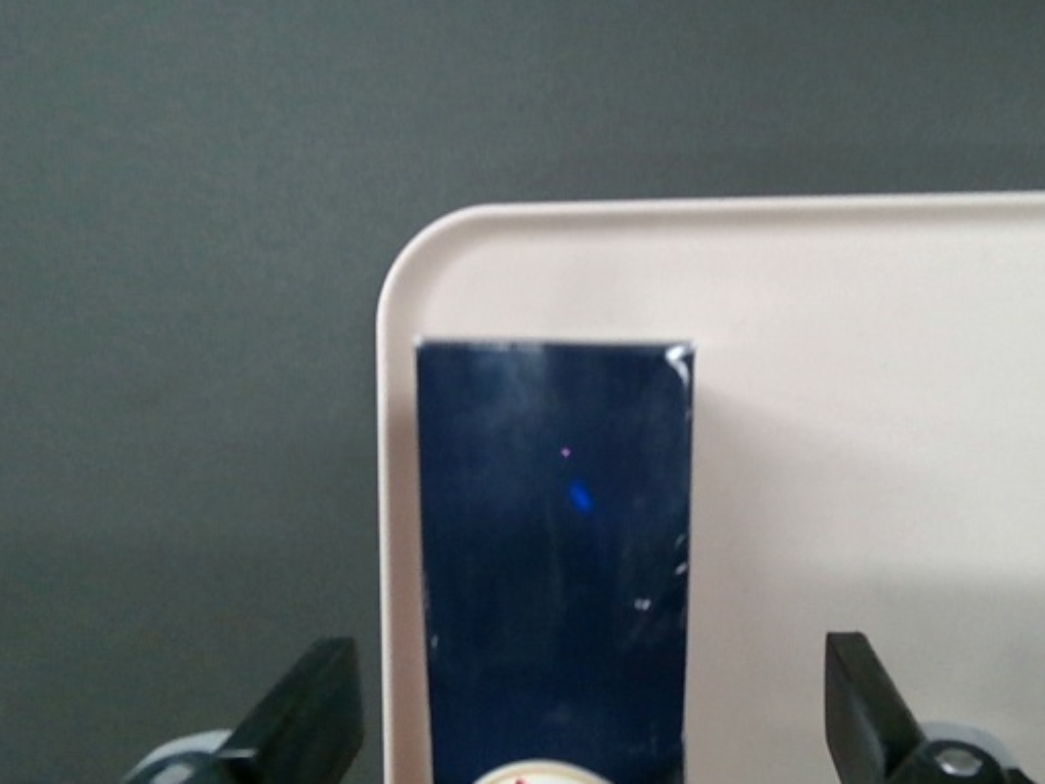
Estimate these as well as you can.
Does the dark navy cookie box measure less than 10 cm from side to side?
yes
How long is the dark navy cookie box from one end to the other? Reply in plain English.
About 9.1 cm, I think.
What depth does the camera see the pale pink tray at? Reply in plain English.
Approximately 24.5 cm.
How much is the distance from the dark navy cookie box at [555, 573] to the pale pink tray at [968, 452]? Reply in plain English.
Approximately 14.0 cm.
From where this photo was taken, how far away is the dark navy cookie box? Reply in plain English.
Approximately 17.5 cm.
